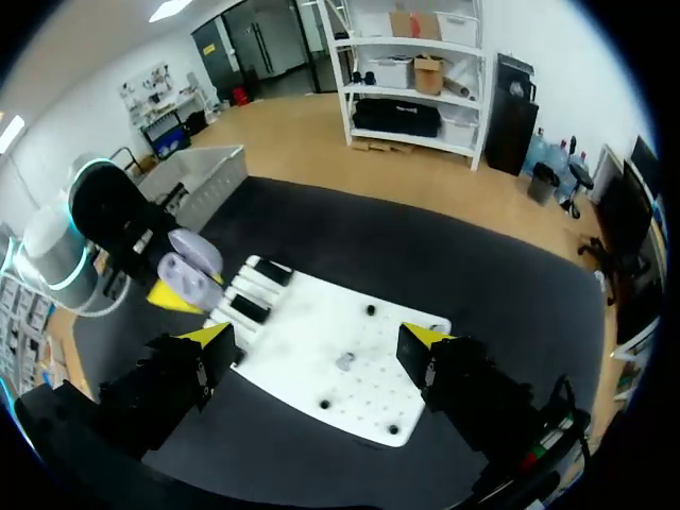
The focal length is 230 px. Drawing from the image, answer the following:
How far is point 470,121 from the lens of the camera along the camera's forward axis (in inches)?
49.67

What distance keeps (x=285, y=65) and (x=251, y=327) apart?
4.22m

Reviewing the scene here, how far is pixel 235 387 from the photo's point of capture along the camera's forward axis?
8.97 inches

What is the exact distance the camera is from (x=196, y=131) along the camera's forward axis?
3.17m

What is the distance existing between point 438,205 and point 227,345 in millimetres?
1483

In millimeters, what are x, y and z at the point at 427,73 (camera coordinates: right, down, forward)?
(672, -1144, 1027)

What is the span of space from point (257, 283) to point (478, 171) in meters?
1.89

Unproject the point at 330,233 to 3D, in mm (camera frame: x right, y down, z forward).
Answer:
(9, -23, 349)

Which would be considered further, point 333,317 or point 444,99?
point 444,99

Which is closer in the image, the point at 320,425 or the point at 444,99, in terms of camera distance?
the point at 320,425

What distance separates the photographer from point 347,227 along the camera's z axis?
351 mm

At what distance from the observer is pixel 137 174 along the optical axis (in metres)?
2.46

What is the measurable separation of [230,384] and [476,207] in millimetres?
1588

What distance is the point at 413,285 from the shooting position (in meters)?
0.27

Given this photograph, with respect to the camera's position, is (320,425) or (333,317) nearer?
(320,425)

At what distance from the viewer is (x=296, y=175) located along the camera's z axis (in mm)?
1742

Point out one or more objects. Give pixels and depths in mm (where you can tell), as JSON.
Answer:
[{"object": "board", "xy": [341, 352]}, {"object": "case", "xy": [186, 265], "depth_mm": 127}]

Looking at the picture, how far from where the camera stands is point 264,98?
353.5cm
